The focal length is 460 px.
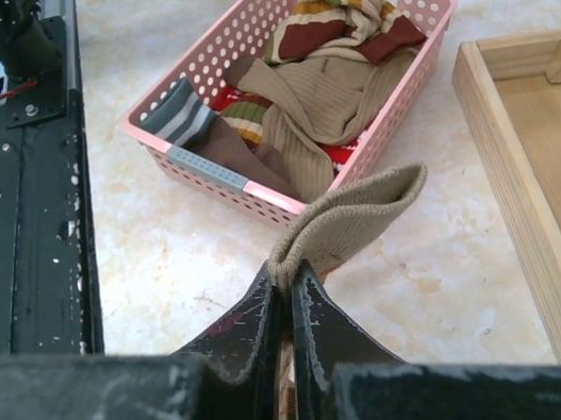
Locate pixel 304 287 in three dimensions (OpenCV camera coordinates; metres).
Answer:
(0.006, 0.019, 0.116)

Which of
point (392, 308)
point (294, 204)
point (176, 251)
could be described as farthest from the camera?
point (176, 251)

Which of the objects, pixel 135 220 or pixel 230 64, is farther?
pixel 230 64

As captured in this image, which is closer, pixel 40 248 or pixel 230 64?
pixel 40 248

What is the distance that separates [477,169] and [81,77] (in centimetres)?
48.5

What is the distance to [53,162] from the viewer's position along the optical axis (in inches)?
20.17

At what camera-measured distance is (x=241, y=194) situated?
1.216 ft

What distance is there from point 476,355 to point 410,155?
0.656ft

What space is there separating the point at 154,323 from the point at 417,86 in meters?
0.34

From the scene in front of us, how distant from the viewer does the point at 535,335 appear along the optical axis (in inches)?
13.80

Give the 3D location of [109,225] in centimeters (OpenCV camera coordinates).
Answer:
(-16.9, 1.6, 46.1)

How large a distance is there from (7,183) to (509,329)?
50.8cm

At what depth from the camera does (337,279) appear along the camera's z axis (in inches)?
15.70

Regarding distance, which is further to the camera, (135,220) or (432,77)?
(432,77)

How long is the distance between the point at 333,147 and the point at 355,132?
0.03m

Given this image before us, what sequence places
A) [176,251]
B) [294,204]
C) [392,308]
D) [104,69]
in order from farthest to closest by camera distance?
[104,69]
[176,251]
[392,308]
[294,204]

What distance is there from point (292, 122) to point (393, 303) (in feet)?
0.63

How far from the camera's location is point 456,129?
46.6cm

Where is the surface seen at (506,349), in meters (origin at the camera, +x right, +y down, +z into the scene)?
(0.175, 0.108, 0.349)

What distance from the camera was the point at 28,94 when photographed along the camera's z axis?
1.864 feet

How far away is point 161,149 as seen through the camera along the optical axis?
39.5cm

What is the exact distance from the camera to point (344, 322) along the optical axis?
9.4 centimetres

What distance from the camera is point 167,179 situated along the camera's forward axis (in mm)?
483
